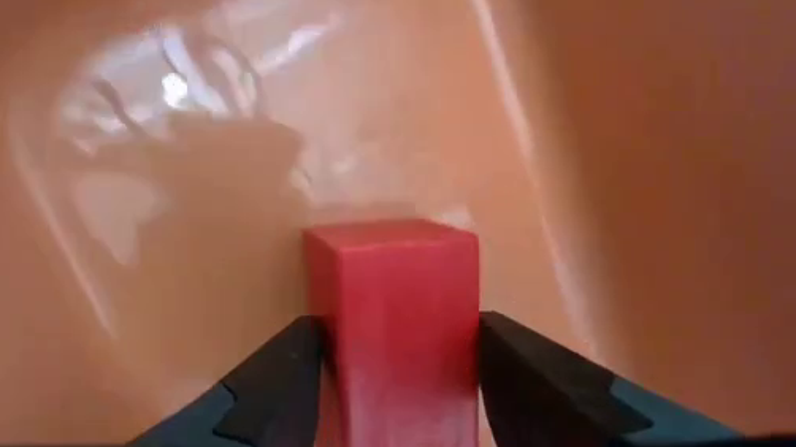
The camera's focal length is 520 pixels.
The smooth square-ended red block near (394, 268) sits 2 cm from the gripper's fingertips.
